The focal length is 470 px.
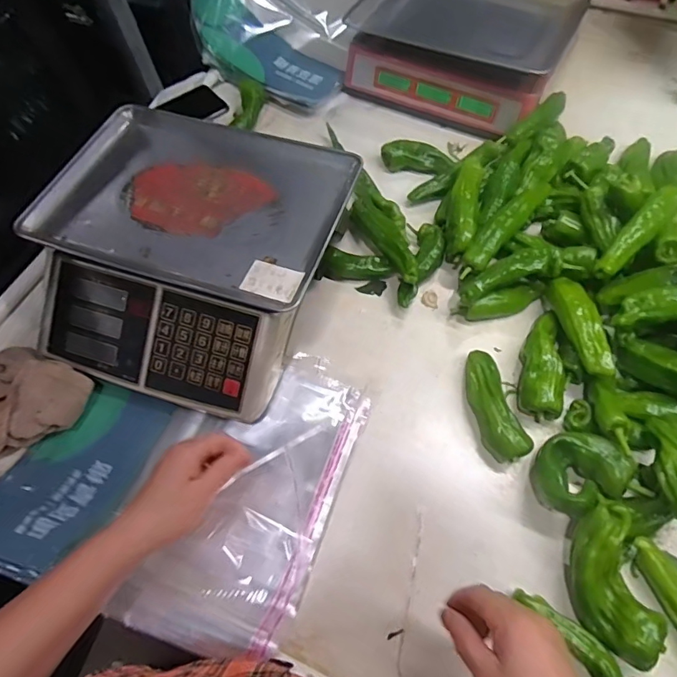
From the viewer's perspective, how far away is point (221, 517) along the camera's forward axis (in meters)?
0.454

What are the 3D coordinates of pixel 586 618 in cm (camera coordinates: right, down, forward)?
(22.1, 24.8, 40.8)

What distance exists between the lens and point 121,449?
552mm

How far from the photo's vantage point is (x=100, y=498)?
1.706 feet

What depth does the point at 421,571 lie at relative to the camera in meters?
0.463

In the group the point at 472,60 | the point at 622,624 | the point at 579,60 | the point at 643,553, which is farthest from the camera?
the point at 579,60

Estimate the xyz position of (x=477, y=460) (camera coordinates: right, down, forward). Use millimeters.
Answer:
(154, 134, 511)

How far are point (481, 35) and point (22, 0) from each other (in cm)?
60.1

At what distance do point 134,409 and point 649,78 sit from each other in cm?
95.7

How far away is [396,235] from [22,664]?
0.527m

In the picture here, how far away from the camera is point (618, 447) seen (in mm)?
453

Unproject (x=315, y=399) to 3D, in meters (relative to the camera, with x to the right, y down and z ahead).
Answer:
(-0.025, 0.071, 0.549)

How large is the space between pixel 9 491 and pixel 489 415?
0.517 metres

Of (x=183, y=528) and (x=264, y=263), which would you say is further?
(x=264, y=263)

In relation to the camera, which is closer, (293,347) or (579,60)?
(293,347)

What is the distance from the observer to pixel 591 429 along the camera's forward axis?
1.591 ft

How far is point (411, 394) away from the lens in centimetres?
55.1

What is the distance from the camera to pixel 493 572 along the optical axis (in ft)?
1.499

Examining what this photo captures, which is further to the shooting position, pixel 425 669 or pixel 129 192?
pixel 129 192

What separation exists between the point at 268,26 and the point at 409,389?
2.352 feet

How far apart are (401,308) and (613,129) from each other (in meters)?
0.477

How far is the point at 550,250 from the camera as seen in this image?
21.32 inches

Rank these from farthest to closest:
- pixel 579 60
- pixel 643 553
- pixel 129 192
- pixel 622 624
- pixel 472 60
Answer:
1. pixel 579 60
2. pixel 472 60
3. pixel 129 192
4. pixel 643 553
5. pixel 622 624
